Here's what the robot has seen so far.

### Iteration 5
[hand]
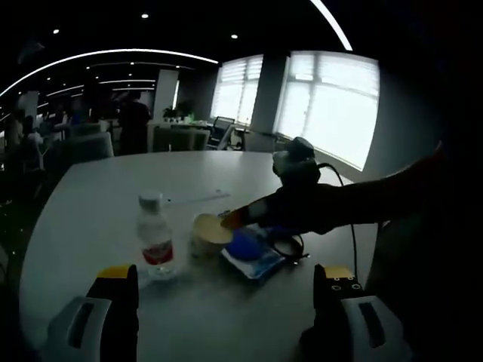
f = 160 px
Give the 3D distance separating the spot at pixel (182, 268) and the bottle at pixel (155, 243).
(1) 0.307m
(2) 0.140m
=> 2

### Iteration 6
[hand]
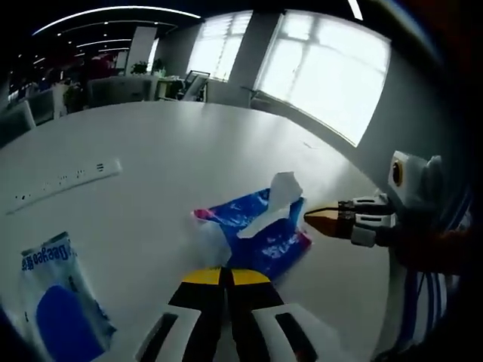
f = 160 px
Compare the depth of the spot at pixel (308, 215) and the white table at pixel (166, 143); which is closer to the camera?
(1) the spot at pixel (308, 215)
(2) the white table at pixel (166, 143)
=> 1
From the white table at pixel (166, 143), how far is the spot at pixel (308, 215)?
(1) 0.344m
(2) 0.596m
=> 1
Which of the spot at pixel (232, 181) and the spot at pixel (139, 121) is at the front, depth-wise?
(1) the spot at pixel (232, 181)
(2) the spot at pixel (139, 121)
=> 1

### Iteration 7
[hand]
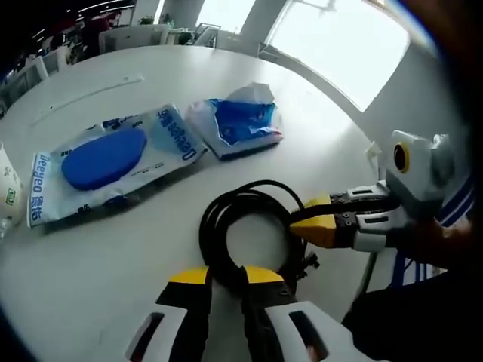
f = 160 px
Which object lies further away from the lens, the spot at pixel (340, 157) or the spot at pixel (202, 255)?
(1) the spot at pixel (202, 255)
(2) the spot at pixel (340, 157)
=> 2
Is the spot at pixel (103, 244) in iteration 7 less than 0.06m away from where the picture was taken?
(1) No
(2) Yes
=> 1
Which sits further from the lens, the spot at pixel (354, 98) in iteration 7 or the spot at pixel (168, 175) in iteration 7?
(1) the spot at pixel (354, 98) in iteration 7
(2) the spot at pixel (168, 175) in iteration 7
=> 1
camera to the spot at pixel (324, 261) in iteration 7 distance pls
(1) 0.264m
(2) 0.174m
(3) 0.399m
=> 2
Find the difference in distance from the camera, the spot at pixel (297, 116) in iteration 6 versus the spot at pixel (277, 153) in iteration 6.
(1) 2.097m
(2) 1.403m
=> 2
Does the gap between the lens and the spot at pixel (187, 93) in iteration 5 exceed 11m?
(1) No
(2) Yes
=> 1
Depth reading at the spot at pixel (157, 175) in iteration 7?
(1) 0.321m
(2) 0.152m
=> 2
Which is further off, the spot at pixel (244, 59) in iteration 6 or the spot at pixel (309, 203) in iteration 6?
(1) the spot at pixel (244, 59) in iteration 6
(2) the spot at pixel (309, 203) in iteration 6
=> 1
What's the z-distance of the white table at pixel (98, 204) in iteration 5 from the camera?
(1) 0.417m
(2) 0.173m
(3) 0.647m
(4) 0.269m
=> 1
